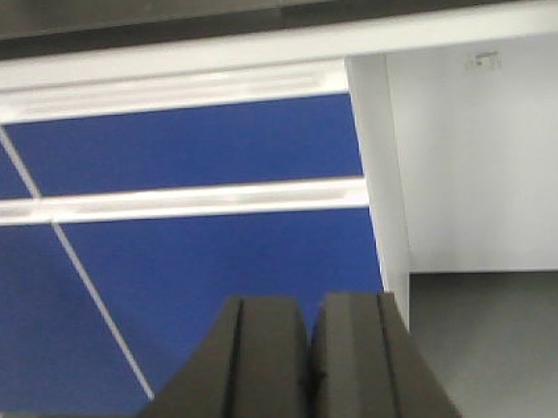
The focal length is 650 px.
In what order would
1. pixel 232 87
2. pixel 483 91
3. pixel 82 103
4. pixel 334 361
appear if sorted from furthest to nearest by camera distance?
pixel 483 91 > pixel 82 103 > pixel 232 87 > pixel 334 361

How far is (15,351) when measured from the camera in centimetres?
103.6

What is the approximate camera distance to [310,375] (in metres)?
0.101

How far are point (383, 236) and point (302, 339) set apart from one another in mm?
707

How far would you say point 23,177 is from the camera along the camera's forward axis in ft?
2.585

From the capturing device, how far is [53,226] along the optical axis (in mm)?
833

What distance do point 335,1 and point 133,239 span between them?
16.27 inches

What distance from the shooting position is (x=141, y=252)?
2.742ft

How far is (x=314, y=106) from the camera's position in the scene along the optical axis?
64.8cm

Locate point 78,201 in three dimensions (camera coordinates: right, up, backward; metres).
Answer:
(-0.241, 0.010, -0.798)

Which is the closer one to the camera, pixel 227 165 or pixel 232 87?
pixel 232 87

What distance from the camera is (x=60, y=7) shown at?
68.2 cm

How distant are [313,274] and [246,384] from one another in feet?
2.349

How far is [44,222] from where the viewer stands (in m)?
0.830

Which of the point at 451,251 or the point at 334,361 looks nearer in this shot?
the point at 334,361

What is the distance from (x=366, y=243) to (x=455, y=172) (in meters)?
0.407

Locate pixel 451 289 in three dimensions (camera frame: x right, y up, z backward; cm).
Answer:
(34.0, -15.8, -126.9)

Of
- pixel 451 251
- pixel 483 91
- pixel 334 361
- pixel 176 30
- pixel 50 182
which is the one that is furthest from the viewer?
pixel 451 251

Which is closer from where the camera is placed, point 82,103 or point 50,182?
point 82,103

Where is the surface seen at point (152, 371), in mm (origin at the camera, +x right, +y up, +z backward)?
(-189, -244, -1007)

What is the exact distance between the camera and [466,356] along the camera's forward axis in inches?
45.21

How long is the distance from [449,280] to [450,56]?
1.642ft

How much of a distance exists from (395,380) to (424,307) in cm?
119.8
